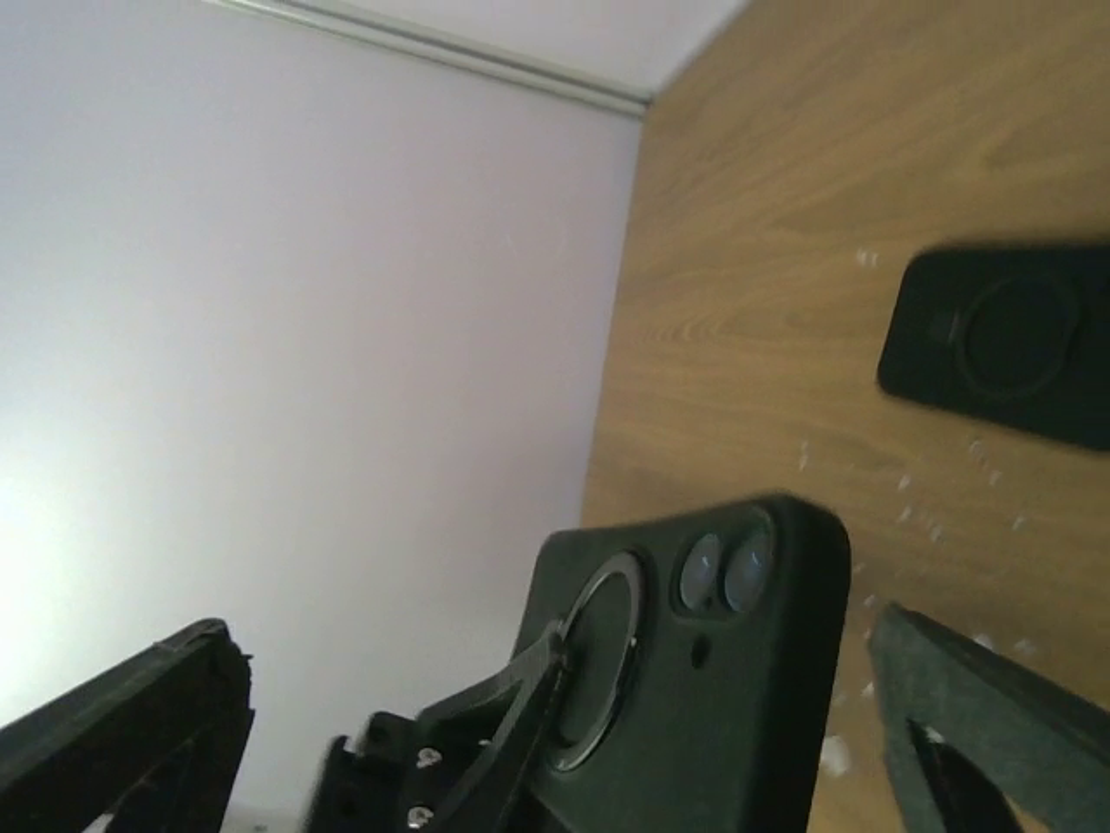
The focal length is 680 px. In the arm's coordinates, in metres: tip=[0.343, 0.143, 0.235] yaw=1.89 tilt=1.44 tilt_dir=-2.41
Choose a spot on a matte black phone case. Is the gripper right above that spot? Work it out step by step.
Matte black phone case: at (711, 747)
Spot straight below the gripper: (773, 675)
Gap right in the image ≈ -0.015 m
Gap up in the image ≈ -0.008 m
Image right, in the arm's axes = (cos(yaw), sin(yaw)) = (cos(1.89), sin(1.89)) = (-0.314, 0.949)
Image up, in the arm's axes = (-sin(yaw), cos(yaw)) = (-0.949, -0.314)
Move = gap right · image right + gap up · image up = -0.015 · (-0.314, 0.949) + (-0.008) · (-0.949, -0.314) = (0.012, -0.012) m
Target = tip + move = (0.343, 0.143) + (0.012, -0.012) = (0.355, 0.131) m
Distance to move = √(0.012² + (-0.012)²) = 0.017 m
Lined up (within 0.02 m)? 0.017 < 0.02, so yes
